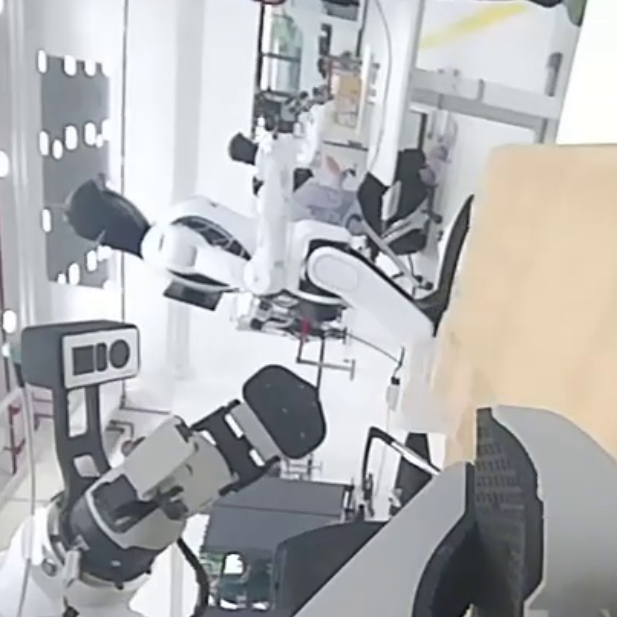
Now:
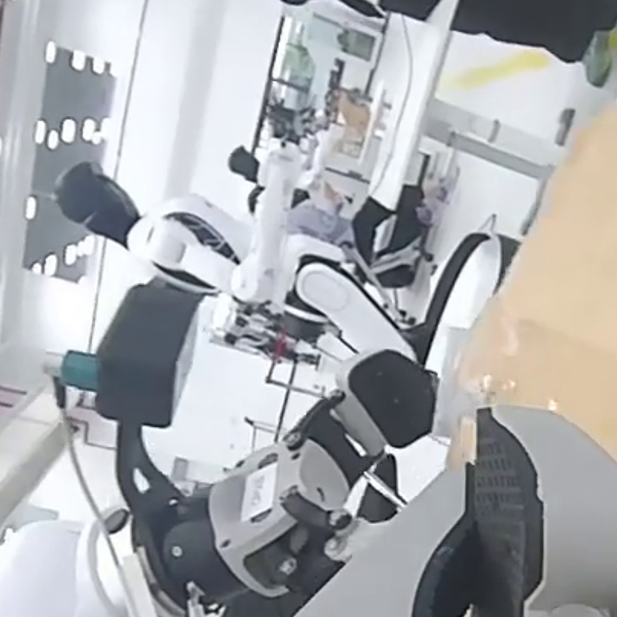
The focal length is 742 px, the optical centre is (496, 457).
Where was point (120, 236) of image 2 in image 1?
[133, 247]
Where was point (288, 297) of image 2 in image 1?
[301, 284]
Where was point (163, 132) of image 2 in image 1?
[162, 127]
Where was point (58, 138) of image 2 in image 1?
[63, 146]
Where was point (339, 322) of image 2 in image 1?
[353, 301]
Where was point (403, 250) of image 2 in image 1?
[412, 215]
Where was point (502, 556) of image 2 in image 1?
on the gripper
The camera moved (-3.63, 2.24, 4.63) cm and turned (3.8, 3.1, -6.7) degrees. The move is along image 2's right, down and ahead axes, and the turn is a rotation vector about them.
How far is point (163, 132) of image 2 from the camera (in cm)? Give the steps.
Same point in image 1: (162, 127)
Lens distortion: small
With the camera's turn undone = (162, 127) rotated by (-3.8, -3.1, 6.7) degrees = (161, 139)
Disparity in y = 139 - 132 = 7 px, too small to triangulate
Depth: about 611.6 cm
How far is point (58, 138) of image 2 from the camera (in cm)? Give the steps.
Same point in image 1: (63, 146)
Lens distortion: too large to triangulate
Depth: about 602.5 cm
